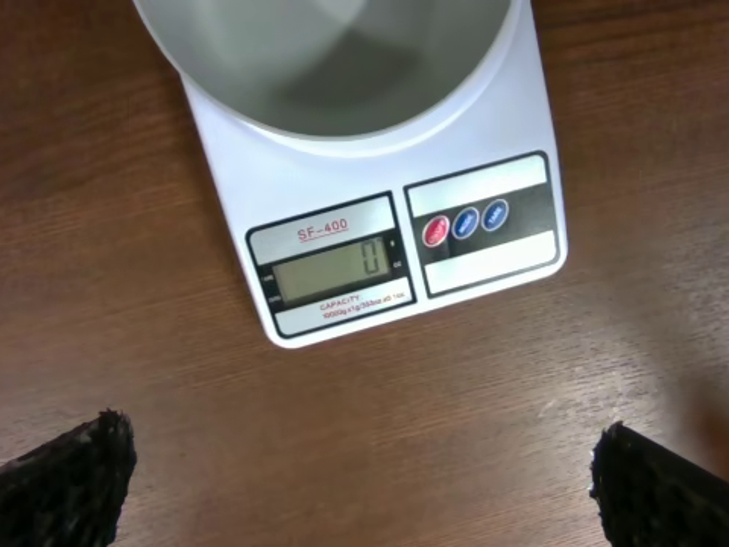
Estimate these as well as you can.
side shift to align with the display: Left by 3 centimeters
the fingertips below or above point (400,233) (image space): Below
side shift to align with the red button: Right by 3 centimeters
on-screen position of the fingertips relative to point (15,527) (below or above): Above
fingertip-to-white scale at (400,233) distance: 14 centimeters
